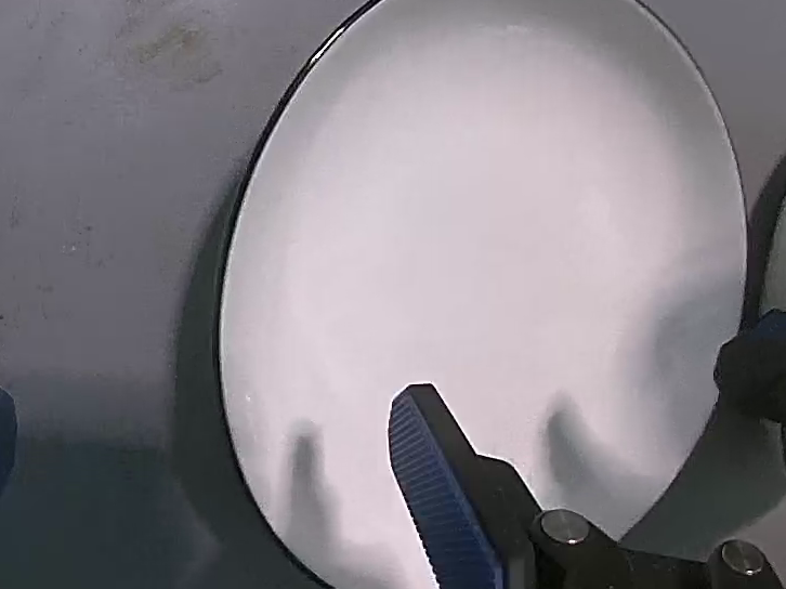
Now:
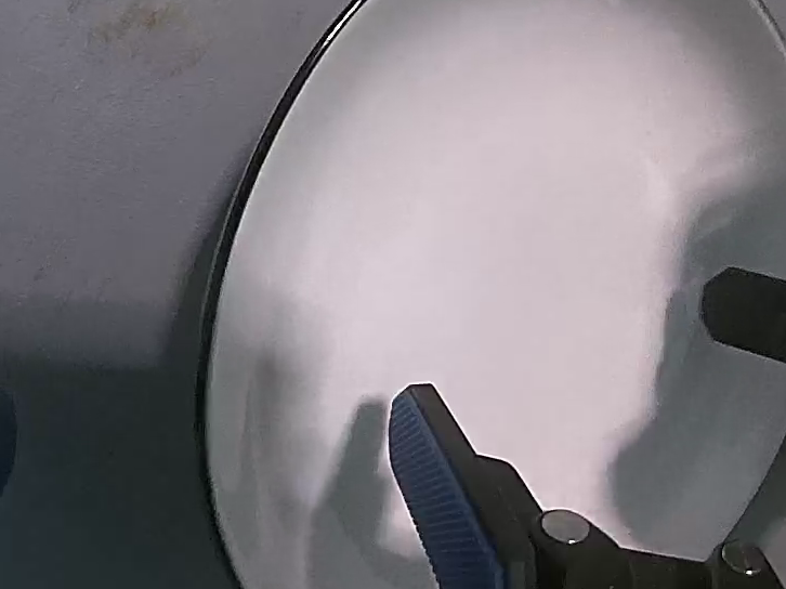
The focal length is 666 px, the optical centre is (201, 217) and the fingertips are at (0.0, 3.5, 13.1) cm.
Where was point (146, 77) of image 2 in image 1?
[174, 88]
